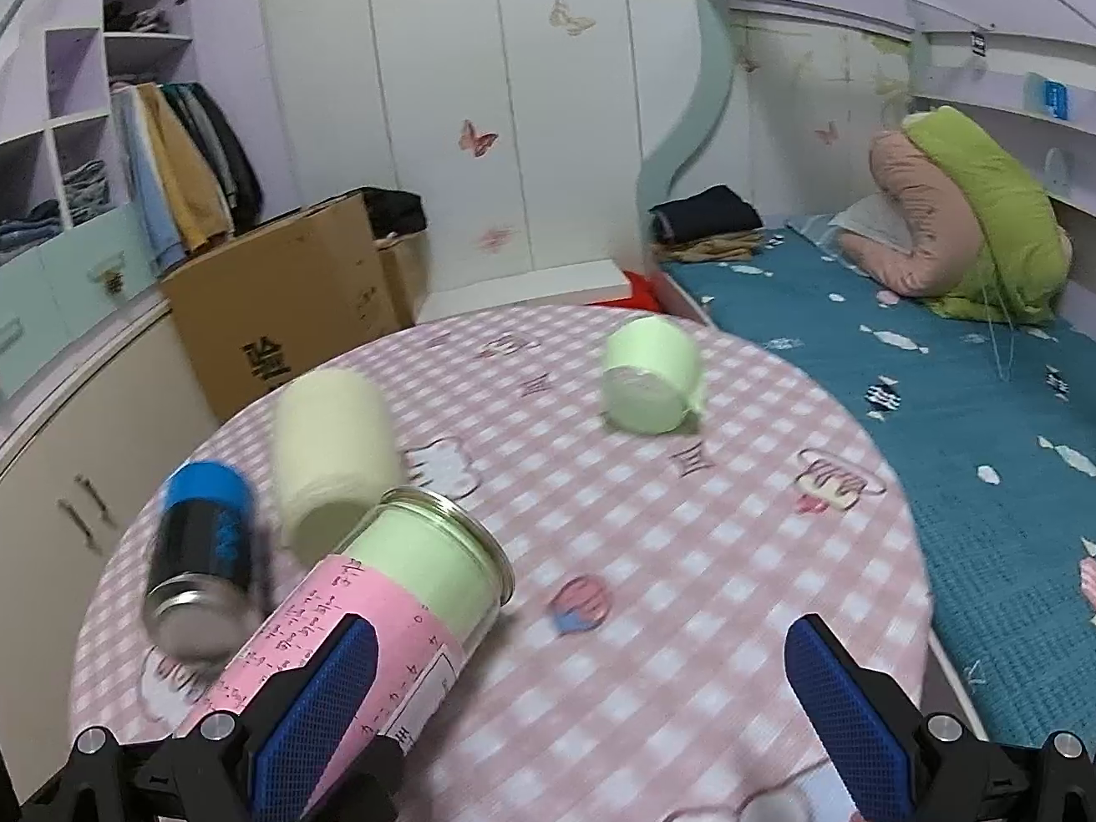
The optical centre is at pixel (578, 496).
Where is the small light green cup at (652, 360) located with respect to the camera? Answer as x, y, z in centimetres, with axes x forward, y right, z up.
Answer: (28.2, 4.0, 6.4)
